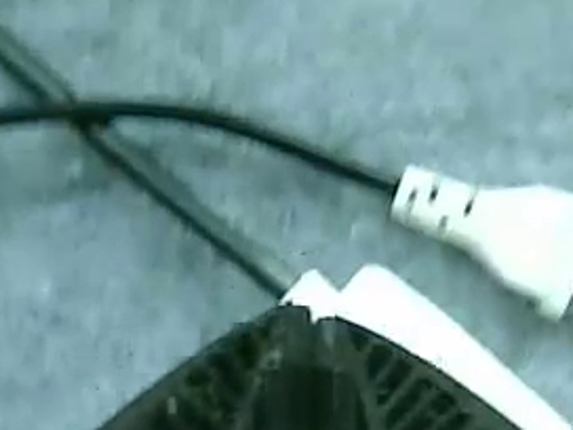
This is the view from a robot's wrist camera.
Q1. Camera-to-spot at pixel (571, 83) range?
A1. It's roughly 19.0 cm from the lens.

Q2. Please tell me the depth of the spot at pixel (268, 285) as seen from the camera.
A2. 18.8 cm or so.

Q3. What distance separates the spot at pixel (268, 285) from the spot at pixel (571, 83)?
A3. Close to 7.4 cm.

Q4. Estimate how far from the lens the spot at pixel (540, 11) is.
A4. Estimated at 19.1 cm.

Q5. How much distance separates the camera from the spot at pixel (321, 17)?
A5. 19.4 cm or so.

